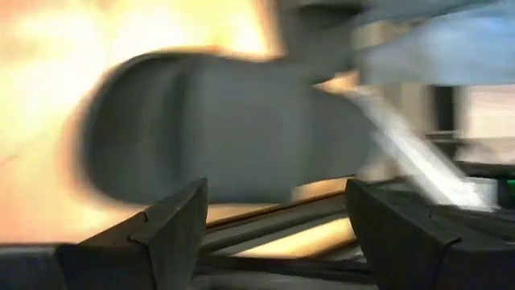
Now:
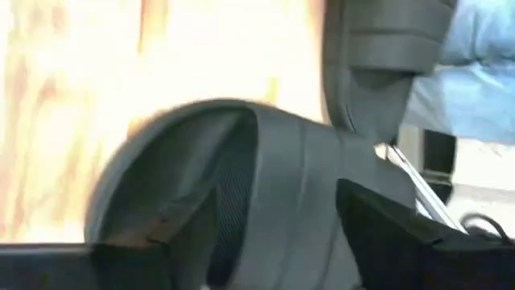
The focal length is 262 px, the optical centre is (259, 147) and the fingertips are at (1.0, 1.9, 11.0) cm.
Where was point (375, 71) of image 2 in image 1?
[314, 8]
